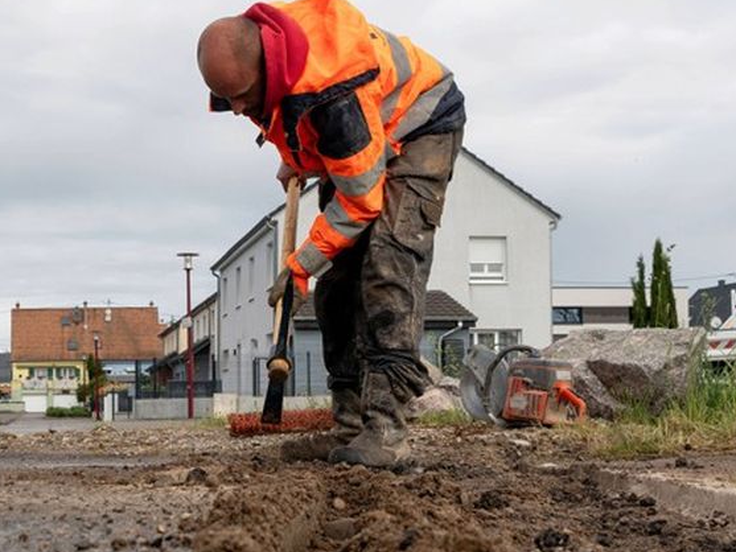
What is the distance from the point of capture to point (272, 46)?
437 cm

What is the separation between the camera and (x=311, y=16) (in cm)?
458

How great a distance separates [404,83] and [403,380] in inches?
48.6

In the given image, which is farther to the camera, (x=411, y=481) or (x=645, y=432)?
(x=645, y=432)

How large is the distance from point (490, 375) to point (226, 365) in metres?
34.8

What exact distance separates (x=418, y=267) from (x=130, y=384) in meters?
54.5

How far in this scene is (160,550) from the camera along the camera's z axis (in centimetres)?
232

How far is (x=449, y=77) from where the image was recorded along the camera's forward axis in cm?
530

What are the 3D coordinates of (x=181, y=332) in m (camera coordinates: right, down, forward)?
(-10.75, 3.24, 67.77)

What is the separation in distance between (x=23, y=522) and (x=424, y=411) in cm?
1075

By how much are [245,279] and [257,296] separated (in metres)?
3.97

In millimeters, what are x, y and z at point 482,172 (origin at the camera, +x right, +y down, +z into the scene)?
(3337, -3021, 34933)

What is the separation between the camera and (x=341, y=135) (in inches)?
178

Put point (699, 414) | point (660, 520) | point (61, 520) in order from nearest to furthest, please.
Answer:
point (61, 520) → point (660, 520) → point (699, 414)

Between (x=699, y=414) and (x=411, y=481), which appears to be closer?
(x=411, y=481)

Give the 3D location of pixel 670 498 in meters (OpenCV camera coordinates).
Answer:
(1.00, 0.74, 3.96)

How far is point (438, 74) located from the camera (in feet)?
16.9

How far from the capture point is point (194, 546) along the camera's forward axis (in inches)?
86.5

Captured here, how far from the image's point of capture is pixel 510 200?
35014 millimetres

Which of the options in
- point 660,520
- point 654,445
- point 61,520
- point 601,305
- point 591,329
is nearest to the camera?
point 61,520

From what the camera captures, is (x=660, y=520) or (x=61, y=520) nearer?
(x=61, y=520)

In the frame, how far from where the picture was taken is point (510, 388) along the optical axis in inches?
344

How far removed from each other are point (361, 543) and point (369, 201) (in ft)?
8.08
